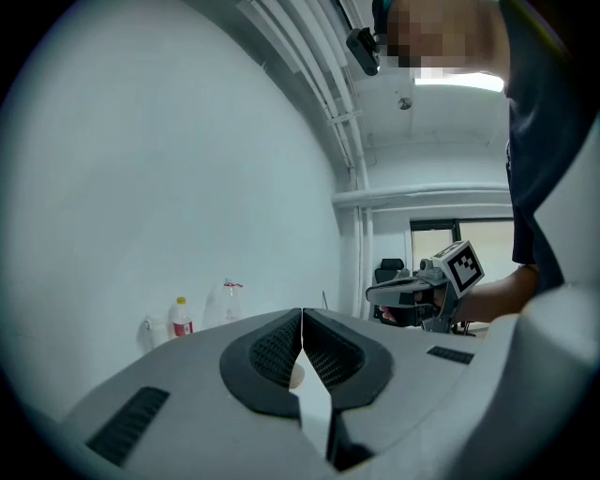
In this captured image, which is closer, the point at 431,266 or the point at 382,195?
the point at 431,266

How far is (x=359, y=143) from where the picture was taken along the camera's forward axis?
1.783m

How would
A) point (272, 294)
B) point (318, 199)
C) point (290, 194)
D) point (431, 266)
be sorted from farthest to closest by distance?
point (318, 199), point (290, 194), point (272, 294), point (431, 266)

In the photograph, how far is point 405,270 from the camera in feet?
6.007

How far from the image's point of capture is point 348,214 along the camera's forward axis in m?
2.435

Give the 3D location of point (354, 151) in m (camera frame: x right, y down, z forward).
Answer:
(0.910, -1.473, 2.070)

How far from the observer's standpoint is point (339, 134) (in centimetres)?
162.6

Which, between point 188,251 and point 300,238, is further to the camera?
point 300,238

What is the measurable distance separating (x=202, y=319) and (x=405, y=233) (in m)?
2.614

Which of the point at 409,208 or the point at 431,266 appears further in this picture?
the point at 409,208

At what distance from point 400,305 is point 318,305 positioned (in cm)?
143.5

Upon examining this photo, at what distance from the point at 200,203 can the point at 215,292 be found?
361 millimetres

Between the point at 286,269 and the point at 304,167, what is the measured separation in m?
1.003

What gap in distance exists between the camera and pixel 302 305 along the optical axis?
1.163 metres

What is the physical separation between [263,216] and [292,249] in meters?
0.366

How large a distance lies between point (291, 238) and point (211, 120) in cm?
87.3

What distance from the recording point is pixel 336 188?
2.357m

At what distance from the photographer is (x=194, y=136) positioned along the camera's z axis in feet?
1.394

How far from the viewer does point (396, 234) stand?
204.3cm

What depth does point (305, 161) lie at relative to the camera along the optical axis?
135.4 centimetres

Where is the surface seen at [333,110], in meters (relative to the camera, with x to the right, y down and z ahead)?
(0.376, -1.487, 1.274)

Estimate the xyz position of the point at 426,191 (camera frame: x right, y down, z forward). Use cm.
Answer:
(169.8, -64.1, 149.2)

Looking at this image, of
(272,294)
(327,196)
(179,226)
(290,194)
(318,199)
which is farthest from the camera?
(327,196)
